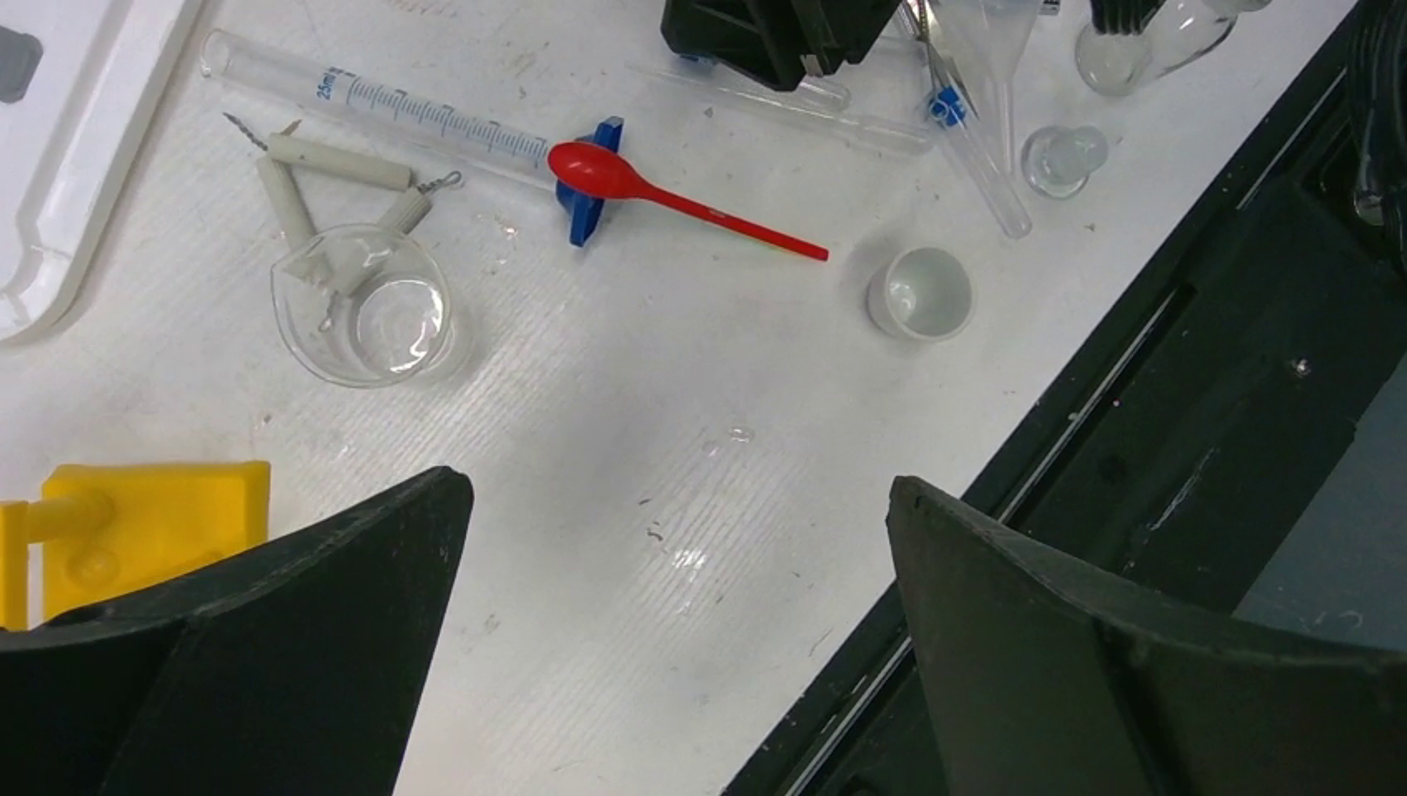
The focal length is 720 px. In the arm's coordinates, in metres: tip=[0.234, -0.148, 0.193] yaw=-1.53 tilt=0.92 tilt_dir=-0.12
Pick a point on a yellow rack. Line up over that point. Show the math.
Yellow rack: pixel (153, 523)
Where the gripper would land: (612, 449)
Gap right in the picture ≈ -0.184 m
Gap up in the picture ≈ -0.029 m
Picture right, in the arm's axes = (cos(yaw), sin(yaw)) = (cos(-1.53), sin(-1.53)) = (0.041, -0.999)
Picture up, in the arm's axes = (-sin(yaw), cos(yaw)) = (0.999, 0.041)
Move = gap right × picture right + gap up × picture up = -0.184 × (0.041, -0.999) + (-0.029) × (0.999, 0.041) = (-0.037, 0.183) m
Target = tip + move = (0.234, -0.148) + (-0.037, 0.183) = (0.197, 0.035) m
Length of the move = √((-0.037)² + 0.183²) = 0.187 m
Lined up before the move (within 0.02 m)? 0.187 ≥ 0.02, so no
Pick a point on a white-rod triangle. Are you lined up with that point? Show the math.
White-rod triangle: pixel (335, 166)
Where the gripper would land: (612, 449)
Gap right in the picture ≈ -0.119 m
Gap up in the picture ≈ 0.121 m
Picture right, in the arm's axes = (cos(yaw), sin(yaw)) = (cos(-1.53), sin(-1.53)) = (0.041, -0.999)
Picture up, in the arm's axes = (-sin(yaw), cos(yaw)) = (0.999, 0.041)
Move = gap right × picture right + gap up × picture up = -0.119 × (0.041, -0.999) + 0.121 × (0.999, 0.041) = (0.116, 0.124) m
Target = tip + move = (0.234, -0.148) + (0.116, 0.124) = (0.350, -0.024) m
Length of the move = √(0.116² + 0.124²) = 0.170 m
Lined up (within 0.02 m)? 0.170 ≥ 0.02, so no
